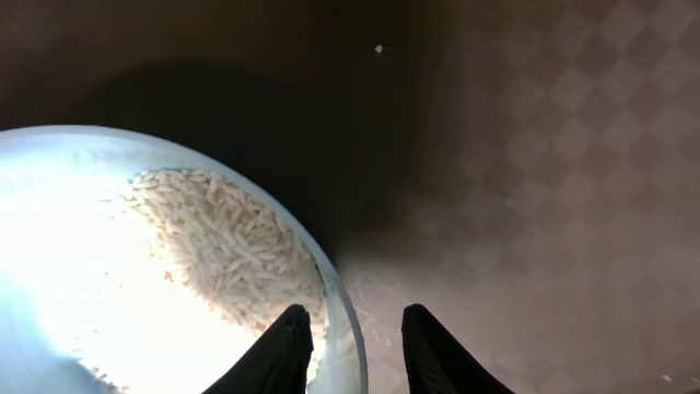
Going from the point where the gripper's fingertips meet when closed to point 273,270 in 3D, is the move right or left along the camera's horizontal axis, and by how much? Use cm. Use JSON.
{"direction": "left", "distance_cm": 2.3}

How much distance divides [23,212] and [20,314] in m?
0.033

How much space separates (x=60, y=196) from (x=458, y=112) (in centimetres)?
12.5

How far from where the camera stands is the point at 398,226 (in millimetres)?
125

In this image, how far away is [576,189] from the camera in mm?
126

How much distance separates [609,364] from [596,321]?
2.1cm

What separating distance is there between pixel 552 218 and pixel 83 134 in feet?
0.485

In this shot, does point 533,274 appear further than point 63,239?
Yes

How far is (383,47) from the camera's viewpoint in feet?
0.375

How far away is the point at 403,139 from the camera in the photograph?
0.393ft

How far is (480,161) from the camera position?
4.83 inches

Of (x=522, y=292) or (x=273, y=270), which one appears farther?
(x=522, y=292)

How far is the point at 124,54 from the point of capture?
0.362ft

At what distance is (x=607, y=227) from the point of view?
12.9 centimetres

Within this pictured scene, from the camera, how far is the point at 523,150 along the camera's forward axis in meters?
0.123

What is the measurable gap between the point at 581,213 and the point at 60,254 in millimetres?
174

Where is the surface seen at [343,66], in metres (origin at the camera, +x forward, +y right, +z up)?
(0.115, -0.003, 0.042)

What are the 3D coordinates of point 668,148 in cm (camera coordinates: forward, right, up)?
(12.5, 11.2, 1.8)

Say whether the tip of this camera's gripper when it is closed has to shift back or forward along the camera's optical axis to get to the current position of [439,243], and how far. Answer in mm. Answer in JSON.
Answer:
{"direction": "forward", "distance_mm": 32}

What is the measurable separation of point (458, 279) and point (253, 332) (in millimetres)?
74

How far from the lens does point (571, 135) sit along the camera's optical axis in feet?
0.402

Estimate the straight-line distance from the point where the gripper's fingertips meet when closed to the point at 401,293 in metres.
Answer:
0.040

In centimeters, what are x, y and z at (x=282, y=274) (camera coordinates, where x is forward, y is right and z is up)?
(10.6, -2.1, -2.3)

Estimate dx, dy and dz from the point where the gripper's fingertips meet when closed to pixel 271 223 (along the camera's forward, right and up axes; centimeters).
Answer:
(0.9, -2.3, 2.6)

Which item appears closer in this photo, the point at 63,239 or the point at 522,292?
the point at 63,239
